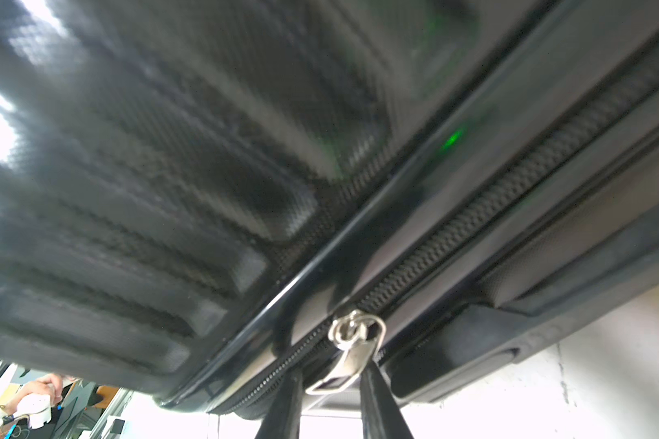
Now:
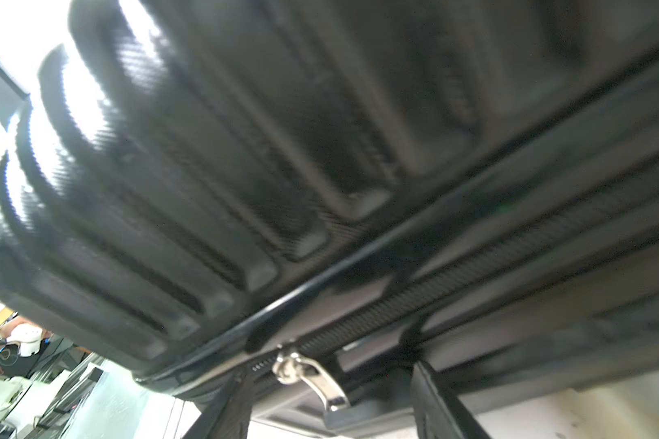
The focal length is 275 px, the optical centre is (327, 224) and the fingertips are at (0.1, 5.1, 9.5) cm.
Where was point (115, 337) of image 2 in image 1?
[122, 354]
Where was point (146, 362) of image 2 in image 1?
[168, 378]
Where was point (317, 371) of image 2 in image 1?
[380, 328]
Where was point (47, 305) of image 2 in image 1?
[24, 334]
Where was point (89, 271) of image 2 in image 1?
[69, 269]
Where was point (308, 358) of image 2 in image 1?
[370, 314]
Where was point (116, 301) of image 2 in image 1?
[115, 303]
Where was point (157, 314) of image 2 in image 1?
[171, 307]
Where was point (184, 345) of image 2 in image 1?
[211, 343]
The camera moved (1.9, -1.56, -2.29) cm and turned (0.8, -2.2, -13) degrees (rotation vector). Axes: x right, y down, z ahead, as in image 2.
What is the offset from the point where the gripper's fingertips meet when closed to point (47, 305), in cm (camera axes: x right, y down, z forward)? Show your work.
Same point in image 1: (24, 334)
Lens distortion: small
Without the rotation = (24, 334) rotated by (-0.8, 2.2, 13) degrees = (29, 266)
Disparity in y = 266 - 305 = -39 px
Pixels from centre = 266 - 224 = 42 px
Depth = (focal length * move down - pixels from centre * move ahead) / disparity = (275 * (-1.56) - 42 * (-2.29)) / (-39) = (-429 - (-96.18)) / (-39) = -332.82 / (-39) = 8.5 cm
Right of the camera = (x - centre x) * depth / focal length = (47 - 327) * 8.5 / 275 = -8.7 cm
Down from the camera = (y - centre y) * depth / focal length = (305 - 224) * 8.5 / 275 = 2.5 cm
Offset = (right, down, depth) - fingertips = (-8.7, 2.5, 8.5) - (0.1, 5.1, 9.5) = (-8.8, -2.6, -1.0) cm
Would the fingertips close on that exact spot? no
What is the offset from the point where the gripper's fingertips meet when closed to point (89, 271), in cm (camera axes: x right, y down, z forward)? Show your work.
Same point in image 1: (69, 269)
Lens distortion: small
Without the rotation = (69, 269) rotated by (-0.8, 2.2, 13) degrees = (84, 215)
Disparity in y = 215 - 271 = -56 px
Pixels from centre = 215 - 224 = -9 px
Depth = (focal length * move down - pixels from centre * move ahead) / disparity = (275 * (-1.56) - (-9) * (-2.29)) / (-56) = (-429 - 20.61) / (-56) = -449.61 / (-56) = 8.0 cm
Right of the camera = (x - centre x) * depth / focal length = (89 - 327) * 8.0 / 275 = -6.9 cm
Down from the camera = (y - centre y) * depth / focal length = (271 - 224) * 8.0 / 275 = 1.4 cm
Offset = (right, down, depth) - fingertips = (-6.9, 1.4, 8.0) - (0.1, 5.1, 9.5) = (-7.0, -3.7, -1.5) cm
Would the fingertips close on that exact spot? no
